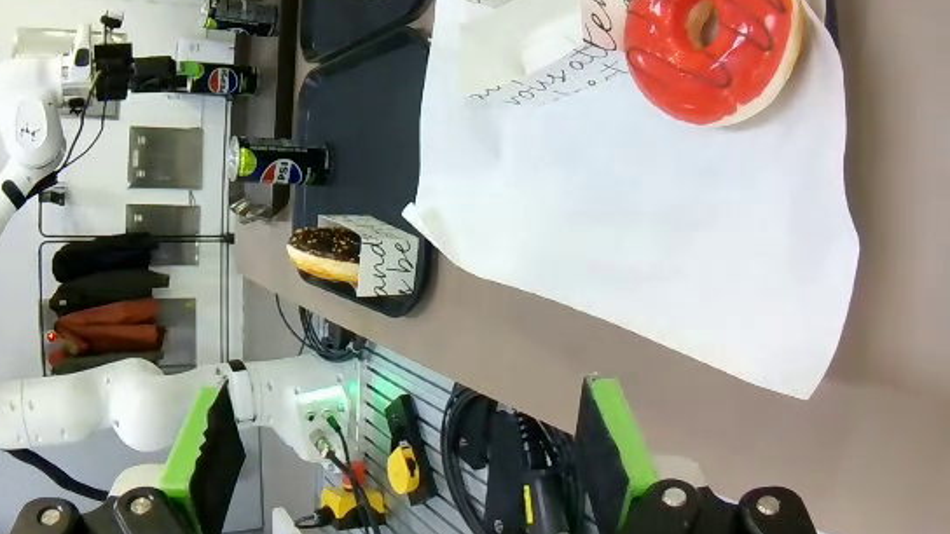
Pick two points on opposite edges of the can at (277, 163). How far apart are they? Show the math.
Actual size: about 4.9 cm
Opposite edges: (277, 182), (279, 140)
Apparent size = sqrt((279 - 277)^2 + (182 - 140)^2) = 42 px
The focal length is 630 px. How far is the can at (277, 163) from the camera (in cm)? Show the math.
Distance = focal length * actual size / apparent size = 630 * 4.9 / 42 = 73.5 cm
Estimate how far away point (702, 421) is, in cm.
29.3
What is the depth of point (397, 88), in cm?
59.8
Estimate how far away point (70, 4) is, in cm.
320.8
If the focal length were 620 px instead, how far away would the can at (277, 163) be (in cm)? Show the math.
Distance = focal length * actual size / apparent size = 620 * 4.9 / 42 = 72.3 cm
